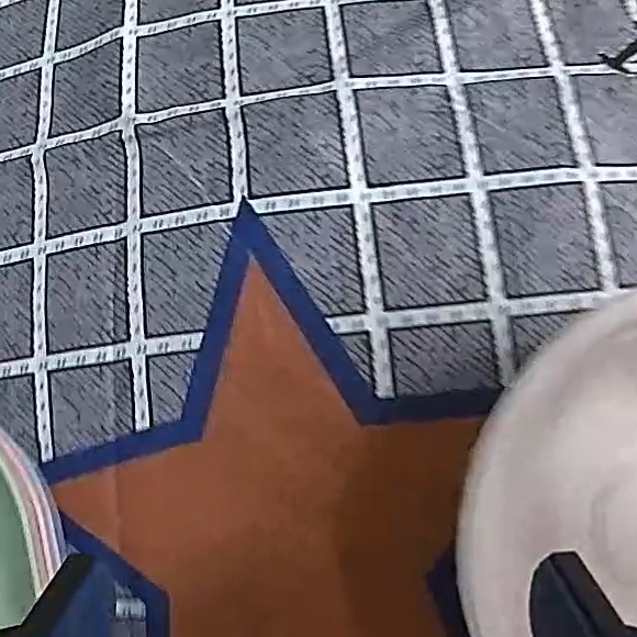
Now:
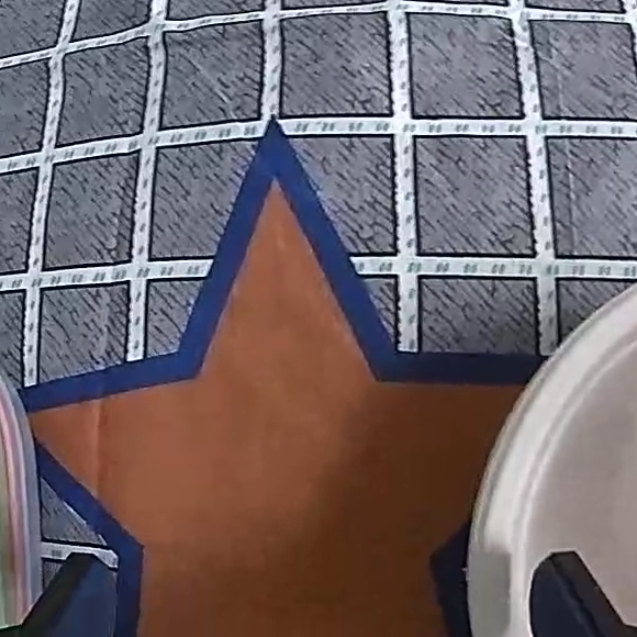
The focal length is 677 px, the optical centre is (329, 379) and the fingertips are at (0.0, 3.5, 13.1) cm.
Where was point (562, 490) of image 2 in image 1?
[535, 504]
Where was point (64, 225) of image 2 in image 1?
[63, 311]
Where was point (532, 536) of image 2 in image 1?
[511, 548]
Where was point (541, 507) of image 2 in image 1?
[518, 521]
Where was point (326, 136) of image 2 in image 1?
[293, 212]
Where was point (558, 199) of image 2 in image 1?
[504, 246]
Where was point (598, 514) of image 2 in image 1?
[571, 521]
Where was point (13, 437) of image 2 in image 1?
[41, 508]
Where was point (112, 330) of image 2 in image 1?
[119, 403]
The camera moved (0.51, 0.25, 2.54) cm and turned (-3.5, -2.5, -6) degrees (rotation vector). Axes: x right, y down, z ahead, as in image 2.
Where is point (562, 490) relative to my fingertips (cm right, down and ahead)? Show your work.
Match in image 1: (535, 504)
Lens distortion: too large to triangulate
Depth: about 15.2 cm
Right of the camera: about 5.5 cm
Down from the camera: about 2.6 cm
From the fingertips = (right, down, depth) - fingertips = (5.5, 2.6, 15.2) - (0.0, 3.5, 13.1) = (5.5, -0.9, 2.1) cm
Would the fingertips close on that exact spot? no
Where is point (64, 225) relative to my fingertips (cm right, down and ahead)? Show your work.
Match in image 1: (63, 311)
Lens distortion: too large to triangulate
Depth: about 20.5 cm
Right of the camera: about -8.7 cm
Down from the camera: about -5.0 cm
From the fingertips = (right, down, depth) - fingertips = (-8.7, -5.0, 20.5) - (0.0, 3.5, 13.1) = (-8.7, -8.5, 7.4) cm
Would the fingertips close on that exact spot? no
